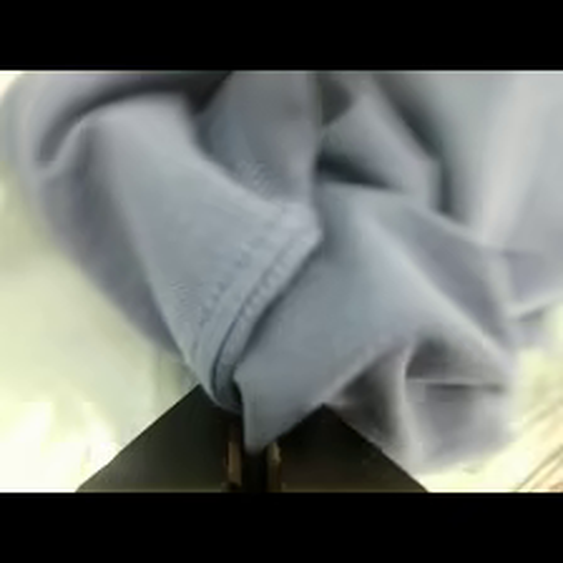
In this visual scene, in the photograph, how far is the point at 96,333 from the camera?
212 mm

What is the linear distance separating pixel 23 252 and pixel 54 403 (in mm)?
56

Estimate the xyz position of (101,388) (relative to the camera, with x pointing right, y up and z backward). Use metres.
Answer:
(-0.058, -0.035, -0.220)

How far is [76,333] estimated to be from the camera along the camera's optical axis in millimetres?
207

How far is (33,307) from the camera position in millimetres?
194

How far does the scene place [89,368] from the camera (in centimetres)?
21.4

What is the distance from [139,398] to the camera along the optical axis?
232 millimetres

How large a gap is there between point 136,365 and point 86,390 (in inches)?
0.81

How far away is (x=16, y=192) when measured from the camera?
180 mm

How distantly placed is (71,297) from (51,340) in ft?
0.052

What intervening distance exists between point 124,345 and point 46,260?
45mm

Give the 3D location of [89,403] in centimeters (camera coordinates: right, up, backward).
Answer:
(-6.3, -4.1, -21.8)

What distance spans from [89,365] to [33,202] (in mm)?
63

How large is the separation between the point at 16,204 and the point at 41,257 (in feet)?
0.061

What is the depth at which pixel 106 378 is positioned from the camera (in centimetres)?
22.0

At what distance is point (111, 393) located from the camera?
8.79 inches

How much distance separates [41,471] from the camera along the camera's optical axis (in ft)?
0.698

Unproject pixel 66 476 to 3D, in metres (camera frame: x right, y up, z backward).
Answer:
(-0.071, -0.067, -0.220)
